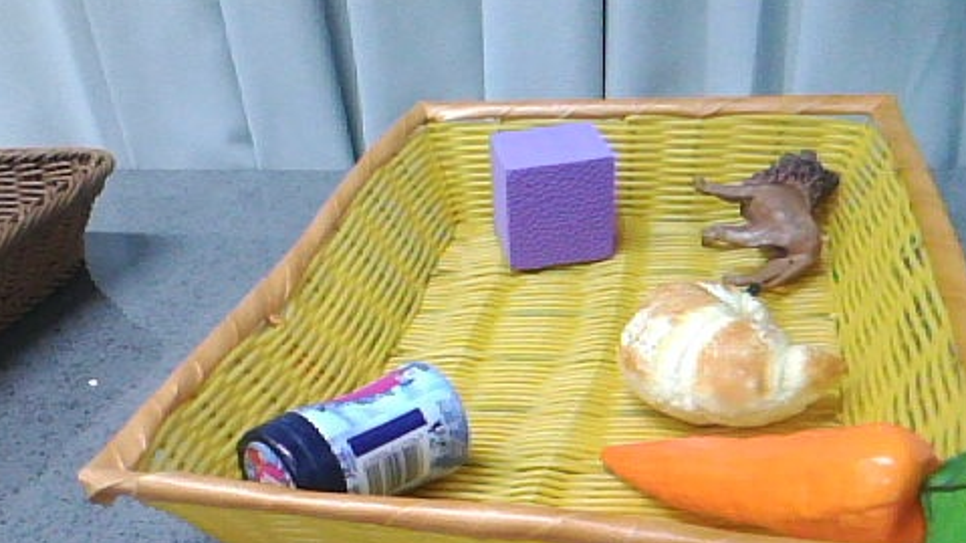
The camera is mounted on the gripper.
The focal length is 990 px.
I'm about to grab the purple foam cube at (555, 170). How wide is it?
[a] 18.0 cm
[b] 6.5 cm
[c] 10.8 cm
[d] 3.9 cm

b

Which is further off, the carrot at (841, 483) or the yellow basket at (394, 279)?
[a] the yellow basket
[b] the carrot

a

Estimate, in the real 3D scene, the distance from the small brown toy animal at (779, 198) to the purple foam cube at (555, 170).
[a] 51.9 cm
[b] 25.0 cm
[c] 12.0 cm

c

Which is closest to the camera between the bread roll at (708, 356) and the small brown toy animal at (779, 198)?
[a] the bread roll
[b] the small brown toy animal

a

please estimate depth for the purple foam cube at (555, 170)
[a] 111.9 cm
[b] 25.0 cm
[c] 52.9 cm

c

